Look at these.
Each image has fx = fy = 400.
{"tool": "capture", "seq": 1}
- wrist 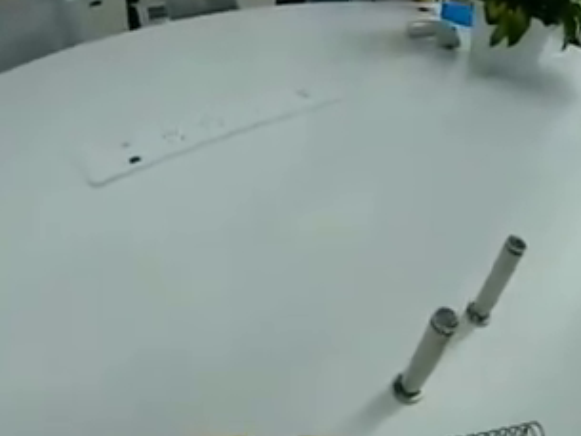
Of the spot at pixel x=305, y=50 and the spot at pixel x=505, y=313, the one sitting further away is the spot at pixel x=305, y=50.
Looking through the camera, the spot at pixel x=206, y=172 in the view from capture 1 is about 33cm away.
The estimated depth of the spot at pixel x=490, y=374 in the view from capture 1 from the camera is 19cm.
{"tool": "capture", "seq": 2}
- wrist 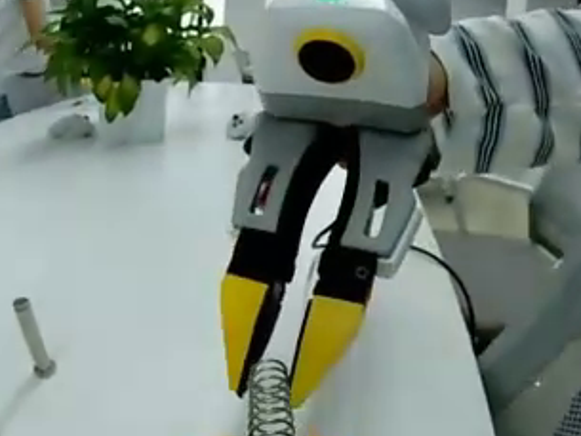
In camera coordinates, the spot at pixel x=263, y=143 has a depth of 19cm.
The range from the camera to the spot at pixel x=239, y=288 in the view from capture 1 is 23cm.
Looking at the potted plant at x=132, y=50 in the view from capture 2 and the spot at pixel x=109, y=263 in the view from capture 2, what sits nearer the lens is the spot at pixel x=109, y=263 in the view from capture 2.
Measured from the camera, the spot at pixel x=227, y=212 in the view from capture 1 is 29cm away.
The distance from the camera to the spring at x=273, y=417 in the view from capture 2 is 13cm.
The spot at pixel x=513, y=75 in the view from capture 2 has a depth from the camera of 22cm.
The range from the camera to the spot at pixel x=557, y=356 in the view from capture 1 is 19cm.
